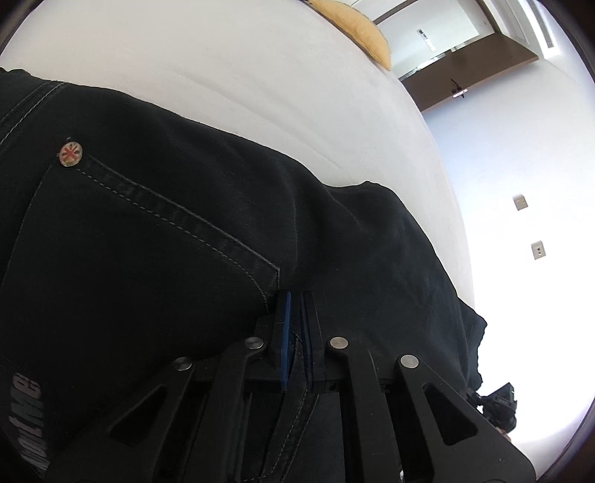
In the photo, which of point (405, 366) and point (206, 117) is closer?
point (405, 366)

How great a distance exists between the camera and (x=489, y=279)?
1248mm

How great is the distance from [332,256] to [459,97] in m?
2.872

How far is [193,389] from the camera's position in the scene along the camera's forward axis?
0.064 m

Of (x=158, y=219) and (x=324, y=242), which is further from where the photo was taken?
(x=324, y=242)

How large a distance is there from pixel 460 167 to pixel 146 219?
2.257 m

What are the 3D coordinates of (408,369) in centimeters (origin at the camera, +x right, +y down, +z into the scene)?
(4.4, 4.8, 7.1)

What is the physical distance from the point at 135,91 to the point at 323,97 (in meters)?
0.231

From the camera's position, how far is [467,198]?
4.893ft

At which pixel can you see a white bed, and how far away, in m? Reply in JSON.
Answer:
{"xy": [222, 67], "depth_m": 0.154}

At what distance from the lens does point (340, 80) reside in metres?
0.331

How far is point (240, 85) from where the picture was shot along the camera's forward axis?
0.161 metres

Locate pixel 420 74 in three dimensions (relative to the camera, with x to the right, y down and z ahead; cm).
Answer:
(165.6, -220.8, 203.5)

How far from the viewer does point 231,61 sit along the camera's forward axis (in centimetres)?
16.3

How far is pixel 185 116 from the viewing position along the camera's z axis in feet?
0.389

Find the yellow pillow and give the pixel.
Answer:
(356, 26)

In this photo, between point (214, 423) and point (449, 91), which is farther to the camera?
point (449, 91)

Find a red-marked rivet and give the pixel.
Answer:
(70, 154)

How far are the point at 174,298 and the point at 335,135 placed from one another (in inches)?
8.97

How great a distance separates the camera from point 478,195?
4.661ft
